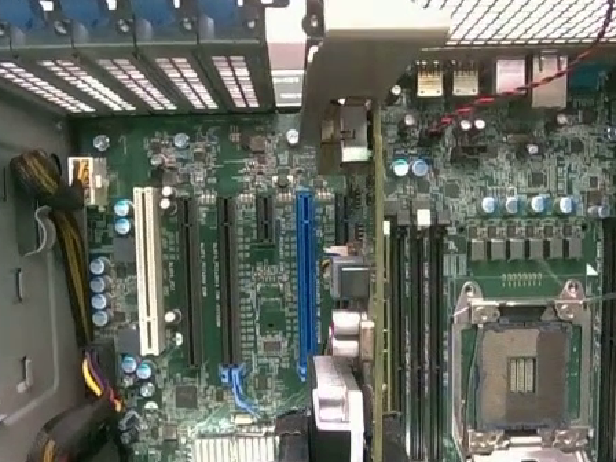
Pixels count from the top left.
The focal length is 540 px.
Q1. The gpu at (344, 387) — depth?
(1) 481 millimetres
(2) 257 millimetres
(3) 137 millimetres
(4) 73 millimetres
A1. (3)

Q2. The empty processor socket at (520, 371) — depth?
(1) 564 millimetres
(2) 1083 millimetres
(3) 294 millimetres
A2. (3)

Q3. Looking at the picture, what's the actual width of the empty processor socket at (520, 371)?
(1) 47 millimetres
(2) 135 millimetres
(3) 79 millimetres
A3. (1)

